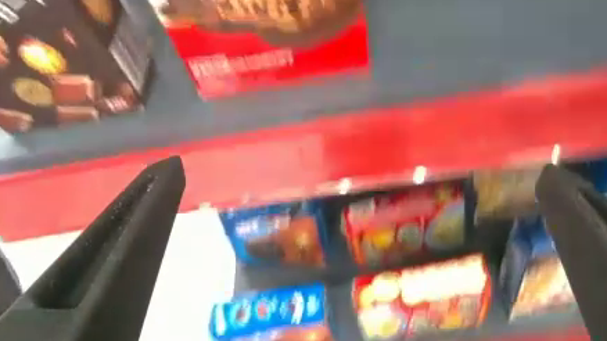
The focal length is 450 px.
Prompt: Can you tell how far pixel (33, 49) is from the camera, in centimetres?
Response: 23.0 centimetres

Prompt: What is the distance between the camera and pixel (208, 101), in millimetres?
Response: 251 millimetres

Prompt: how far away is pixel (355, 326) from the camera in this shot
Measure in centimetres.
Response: 54.4 centimetres

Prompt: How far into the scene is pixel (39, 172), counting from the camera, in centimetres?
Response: 25.0 centimetres

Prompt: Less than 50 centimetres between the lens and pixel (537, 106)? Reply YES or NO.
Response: YES

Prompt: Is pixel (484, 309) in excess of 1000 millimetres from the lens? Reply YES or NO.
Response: NO

